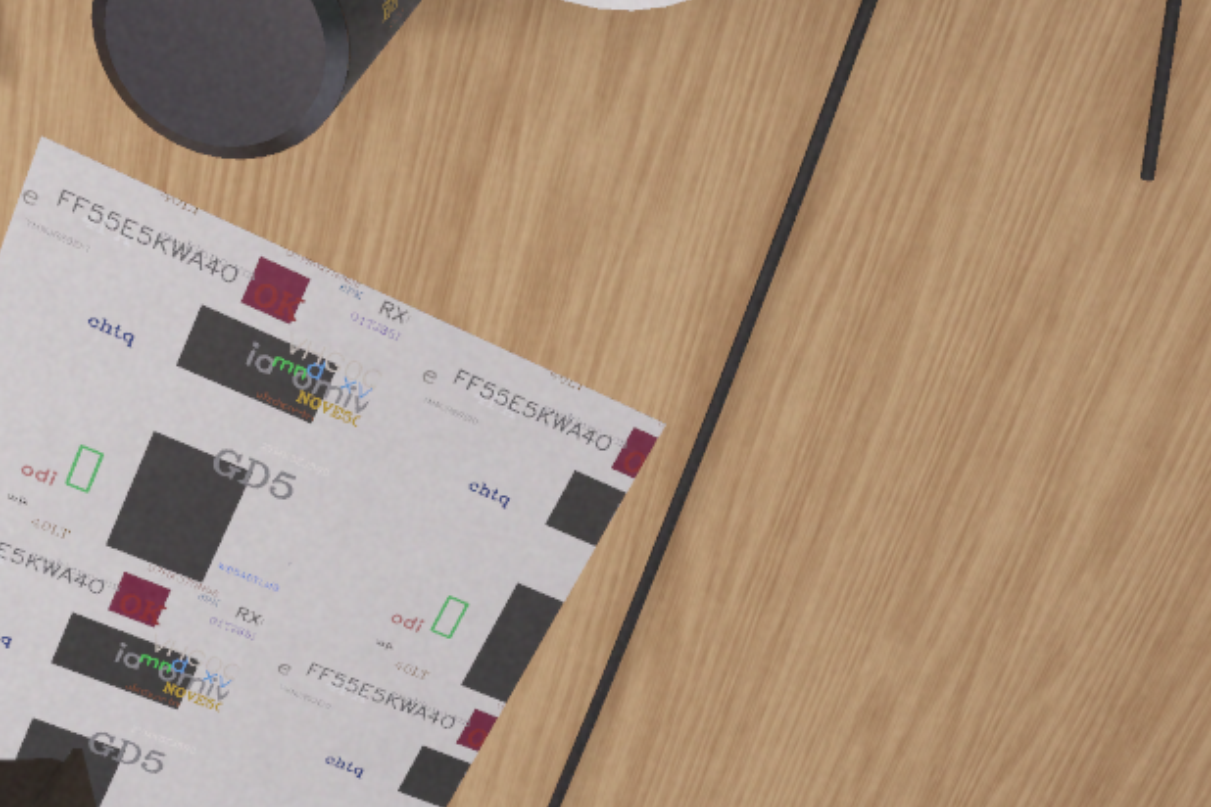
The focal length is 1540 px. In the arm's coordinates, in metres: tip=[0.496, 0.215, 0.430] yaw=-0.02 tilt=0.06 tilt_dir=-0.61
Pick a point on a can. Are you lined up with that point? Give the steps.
Can: at (247, 42)
Spot straight below the gripper: (689, 7)
Error right in the picture ≈ -0.092 m
Error up in the picture ≈ 0.021 m (as if seen from straight overhead; perspective puts the point's pixel below the landing spot)
Picture right, in the arm's axes = (cos(yaw), sin(yaw)) = (cos(-0.02), sin(-0.02)) = (1.000, -0.020)
Picture up, in the arm's axes = (-sin(yaw), cos(yaw)) = (0.020, 1.000)
Move = error right · picture right + error up · picture up = -0.092 · (1.000, -0.020) + 0.021 · (0.020, 1.000) = (-0.092, 0.023) m
Goal = tip + move = (0.496, 0.215) + (-0.092, 0.023) = (0.404, 0.238) m
Length of the move = √((-0.092)² + 0.023²) = 0.095 m
Lined up (within 0.02 m)? 0.095 ≥ 0.02, so no
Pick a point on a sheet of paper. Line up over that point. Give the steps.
Sheet of paper: at (257, 539)
Spot straight below the gripper: (689, 7)
Error right in the picture ≈ -0.153 m
Error up in the picture ≈ -0.178 m
Picture right, in the arm's axes = (cos(yaw), sin(yaw)) = (cos(-0.02), sin(-0.02)) = (1.000, -0.020)
Picture up, in the arm's axes = (-sin(yaw), cos(yaw)) = (0.020, 1.000)
Move = error right · picture right + error up · picture up = -0.153 · (1.000, -0.020) + (-0.178) · (0.020, 1.000) = (-0.157, -0.175) m
Goal = tip + move = (0.496, 0.215) + (-0.157, -0.175) = (0.339, 0.040) m
Length of the move = √((-0.157)² + (-0.175)²) = 0.235 m
Lined up before moving (within 0.02 m)? 0.235 ≥ 0.02, so no
